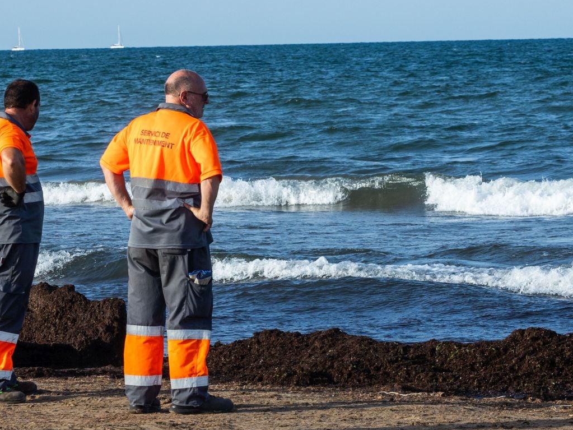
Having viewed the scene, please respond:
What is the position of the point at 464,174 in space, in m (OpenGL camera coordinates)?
(3.25, 0.75, -39.94)

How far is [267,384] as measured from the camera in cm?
1402

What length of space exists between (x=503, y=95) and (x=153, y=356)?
211ft

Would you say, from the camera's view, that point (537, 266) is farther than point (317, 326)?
Yes

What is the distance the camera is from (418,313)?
19.3 m

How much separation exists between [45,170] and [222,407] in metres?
33.0

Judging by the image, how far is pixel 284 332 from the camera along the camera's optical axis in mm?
15389

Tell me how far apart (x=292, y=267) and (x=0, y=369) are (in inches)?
427

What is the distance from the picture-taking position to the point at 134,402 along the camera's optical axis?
38.9ft

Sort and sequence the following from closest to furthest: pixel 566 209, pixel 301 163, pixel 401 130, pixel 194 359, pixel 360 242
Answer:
pixel 194 359 < pixel 360 242 < pixel 566 209 < pixel 301 163 < pixel 401 130

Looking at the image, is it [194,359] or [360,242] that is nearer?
[194,359]

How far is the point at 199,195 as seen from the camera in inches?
455

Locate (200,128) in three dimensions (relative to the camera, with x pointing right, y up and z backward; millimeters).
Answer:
(-452, 452, -11426)

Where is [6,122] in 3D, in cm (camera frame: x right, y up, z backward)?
(-155, 51, -1205)

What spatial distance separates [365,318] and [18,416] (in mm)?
7886

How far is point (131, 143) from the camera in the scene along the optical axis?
11683 millimetres

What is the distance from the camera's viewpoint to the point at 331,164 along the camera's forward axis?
43.7 m

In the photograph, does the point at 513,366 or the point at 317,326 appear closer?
the point at 513,366

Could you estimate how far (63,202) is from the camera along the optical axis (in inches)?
1471

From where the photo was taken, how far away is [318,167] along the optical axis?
4293 cm

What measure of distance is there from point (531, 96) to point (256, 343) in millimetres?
59427

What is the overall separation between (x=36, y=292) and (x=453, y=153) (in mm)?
29667

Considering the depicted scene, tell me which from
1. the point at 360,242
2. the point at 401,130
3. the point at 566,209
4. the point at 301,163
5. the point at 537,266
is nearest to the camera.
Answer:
the point at 537,266
